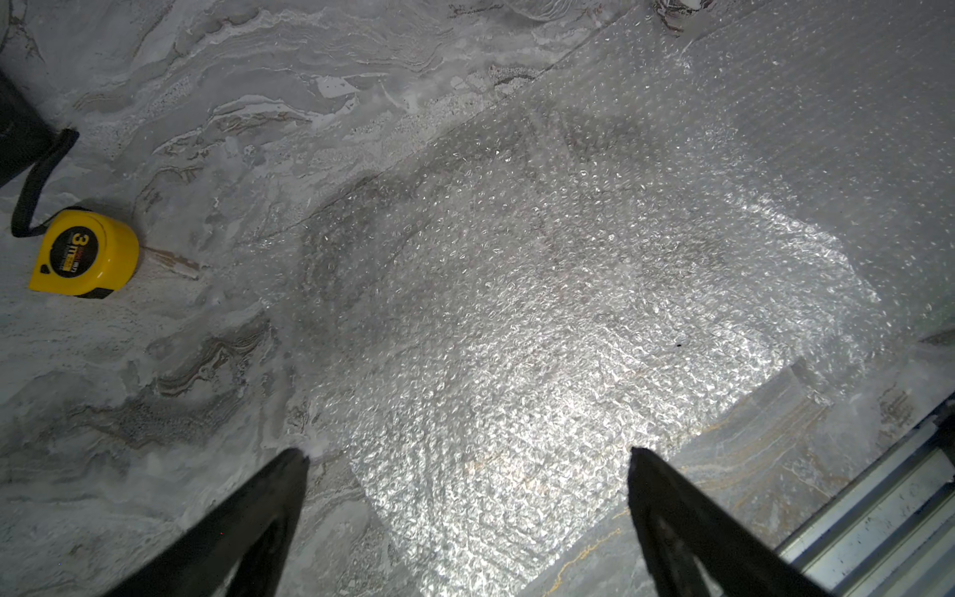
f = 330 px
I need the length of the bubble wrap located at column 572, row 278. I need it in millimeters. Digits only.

417

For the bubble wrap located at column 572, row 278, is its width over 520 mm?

Nope.

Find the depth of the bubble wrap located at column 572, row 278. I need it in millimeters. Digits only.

276

